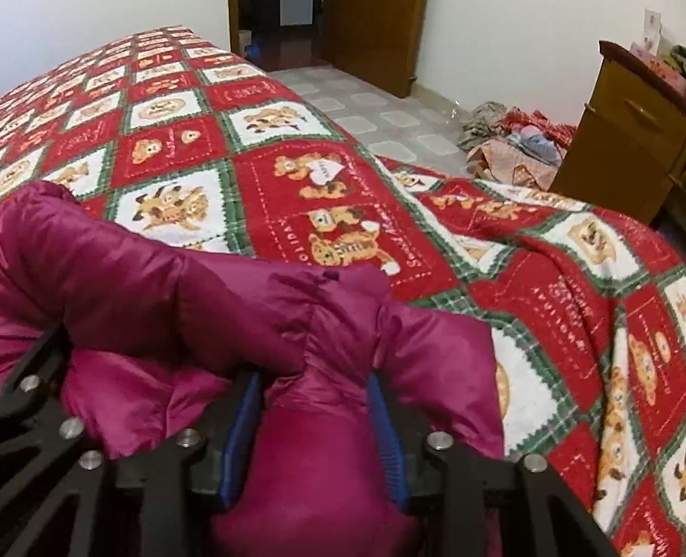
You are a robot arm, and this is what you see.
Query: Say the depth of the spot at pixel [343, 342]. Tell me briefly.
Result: The spot at pixel [343, 342] is at a depth of 122 millimetres.
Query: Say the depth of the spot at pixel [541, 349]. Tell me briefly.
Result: The spot at pixel [541, 349] is at a depth of 135 millimetres.
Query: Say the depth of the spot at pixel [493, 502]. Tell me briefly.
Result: The spot at pixel [493, 502] is at a depth of 64 millimetres.
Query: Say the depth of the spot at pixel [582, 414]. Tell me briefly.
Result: The spot at pixel [582, 414] is at a depth of 112 millimetres.
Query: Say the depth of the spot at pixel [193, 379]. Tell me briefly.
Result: The spot at pixel [193, 379] is at a depth of 115 millimetres.
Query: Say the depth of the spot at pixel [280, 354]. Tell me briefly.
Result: The spot at pixel [280, 354] is at a depth of 118 millimetres.
